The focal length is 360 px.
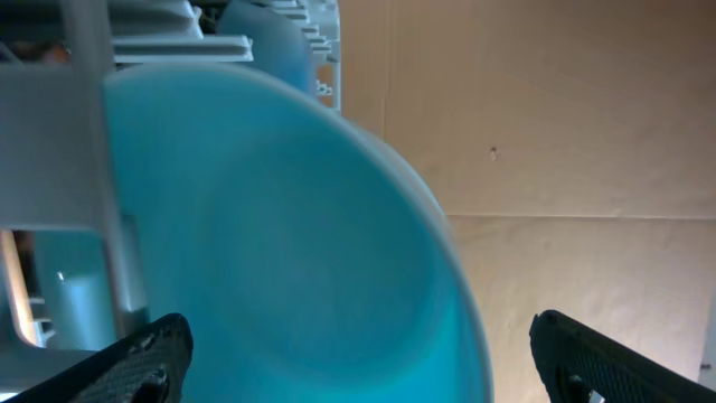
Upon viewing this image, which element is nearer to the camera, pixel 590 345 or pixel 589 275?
pixel 590 345

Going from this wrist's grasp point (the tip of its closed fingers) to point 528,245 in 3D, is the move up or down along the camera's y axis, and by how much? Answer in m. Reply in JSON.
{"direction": "down", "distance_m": 0.048}

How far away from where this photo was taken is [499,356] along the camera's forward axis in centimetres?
69.9

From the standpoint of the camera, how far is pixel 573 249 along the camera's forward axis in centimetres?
67.1

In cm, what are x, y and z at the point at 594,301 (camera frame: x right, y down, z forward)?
(44.2, 18.8, 68.0)

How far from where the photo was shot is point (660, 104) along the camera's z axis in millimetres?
634

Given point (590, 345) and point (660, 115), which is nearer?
point (590, 345)

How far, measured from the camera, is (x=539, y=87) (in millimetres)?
639

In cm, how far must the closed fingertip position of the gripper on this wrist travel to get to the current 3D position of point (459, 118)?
61.3

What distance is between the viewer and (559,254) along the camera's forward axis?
26.52 inches

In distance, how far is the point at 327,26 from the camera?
1.643 feet

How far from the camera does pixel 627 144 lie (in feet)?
2.12

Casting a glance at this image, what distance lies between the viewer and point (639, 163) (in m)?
0.65

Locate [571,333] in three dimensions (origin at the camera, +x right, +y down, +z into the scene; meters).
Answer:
(0.046, 0.029, 0.079)

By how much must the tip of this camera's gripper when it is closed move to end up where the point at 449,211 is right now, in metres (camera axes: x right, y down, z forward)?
(0.165, -0.017, 0.578)

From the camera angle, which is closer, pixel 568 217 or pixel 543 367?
pixel 543 367

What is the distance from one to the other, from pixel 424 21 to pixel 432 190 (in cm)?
29.9

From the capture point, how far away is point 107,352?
70 millimetres

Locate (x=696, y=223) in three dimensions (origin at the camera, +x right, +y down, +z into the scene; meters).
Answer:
(0.613, 0.039, 0.656)

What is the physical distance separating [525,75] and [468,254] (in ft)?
1.10

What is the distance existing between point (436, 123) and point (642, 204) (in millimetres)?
405

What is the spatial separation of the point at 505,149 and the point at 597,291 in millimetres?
323

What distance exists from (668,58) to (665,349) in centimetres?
53.5

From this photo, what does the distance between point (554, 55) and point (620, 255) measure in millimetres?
386

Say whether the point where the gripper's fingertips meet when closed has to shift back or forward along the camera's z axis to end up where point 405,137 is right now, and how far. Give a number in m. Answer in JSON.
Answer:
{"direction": "forward", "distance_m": 0.566}
